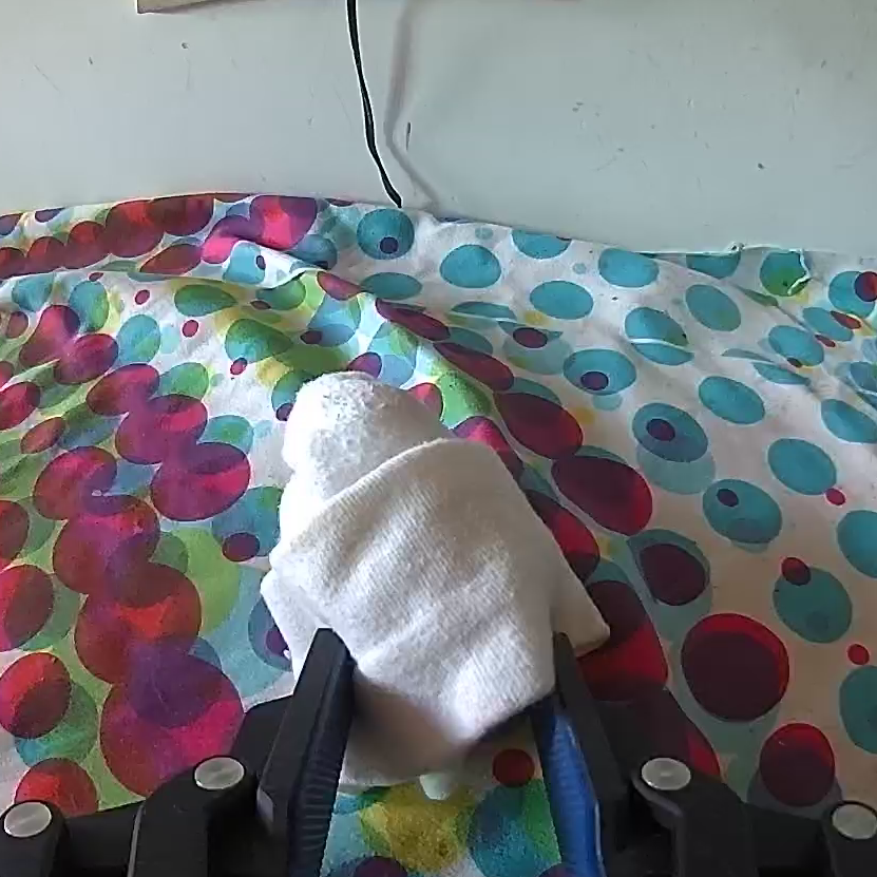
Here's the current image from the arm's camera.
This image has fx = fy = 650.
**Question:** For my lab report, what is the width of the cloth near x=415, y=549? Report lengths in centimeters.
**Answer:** Somewhere near 5.2 centimeters.

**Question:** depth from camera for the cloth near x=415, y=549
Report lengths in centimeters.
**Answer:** That's 11.0 centimeters.

